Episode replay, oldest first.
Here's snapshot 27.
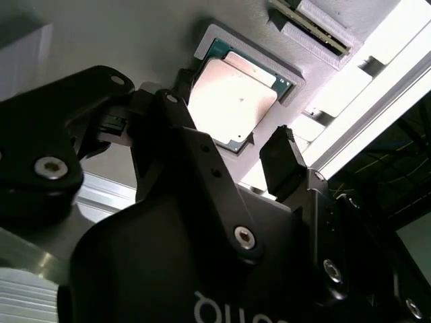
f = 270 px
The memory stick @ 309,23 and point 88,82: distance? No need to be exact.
Around 4 inches.
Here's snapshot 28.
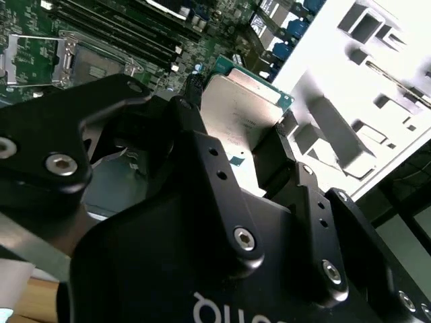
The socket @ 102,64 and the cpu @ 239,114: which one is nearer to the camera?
The cpu sits closer.
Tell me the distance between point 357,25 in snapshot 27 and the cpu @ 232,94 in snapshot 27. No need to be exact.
Estimated: 3 inches.
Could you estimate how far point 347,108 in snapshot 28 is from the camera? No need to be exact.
Estimated at 16 inches.
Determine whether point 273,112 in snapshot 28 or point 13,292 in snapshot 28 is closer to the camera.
That would be point 273,112 in snapshot 28.
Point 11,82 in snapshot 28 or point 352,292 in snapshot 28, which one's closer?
Point 352,292 in snapshot 28, I think.
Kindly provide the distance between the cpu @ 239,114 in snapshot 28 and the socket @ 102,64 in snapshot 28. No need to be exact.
Straight line: 10 inches.
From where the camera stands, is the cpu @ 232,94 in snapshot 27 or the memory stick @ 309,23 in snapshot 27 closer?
It looks like the memory stick is nearer.
